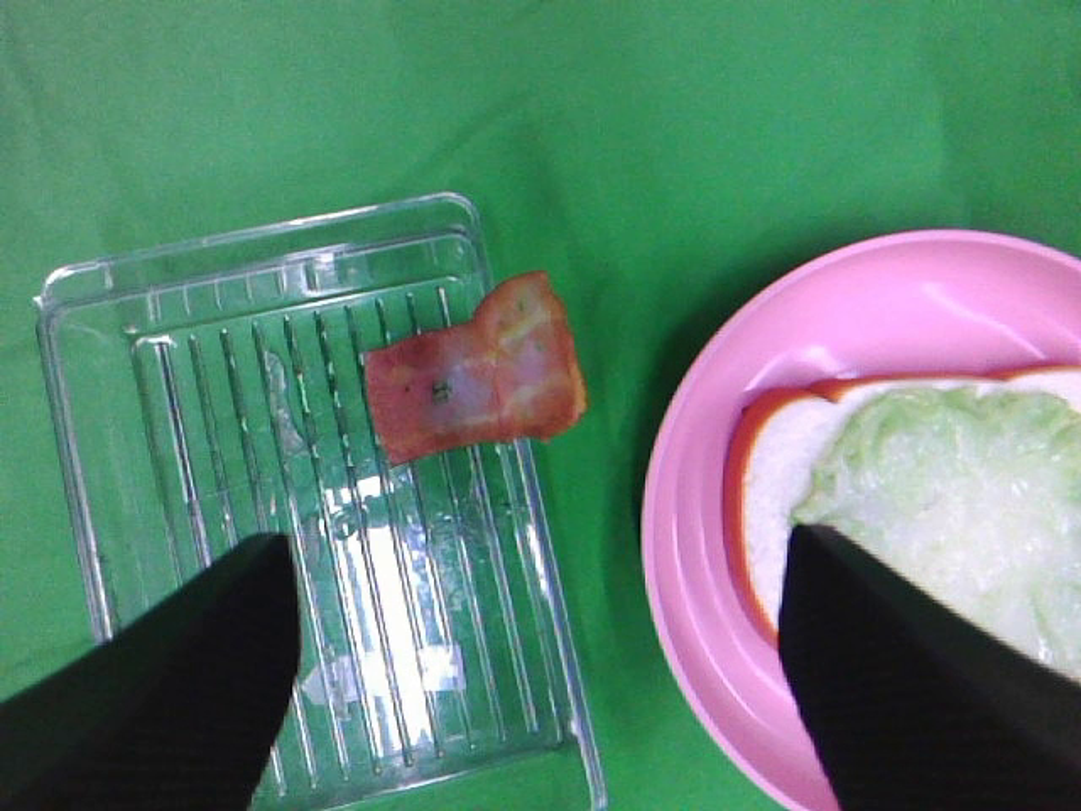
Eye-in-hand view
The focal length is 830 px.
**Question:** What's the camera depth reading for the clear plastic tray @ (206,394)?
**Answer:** Around 0.295 metres.

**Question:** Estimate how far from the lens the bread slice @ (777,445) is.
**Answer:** About 0.286 metres.

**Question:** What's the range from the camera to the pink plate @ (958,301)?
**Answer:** About 0.304 metres from the camera.

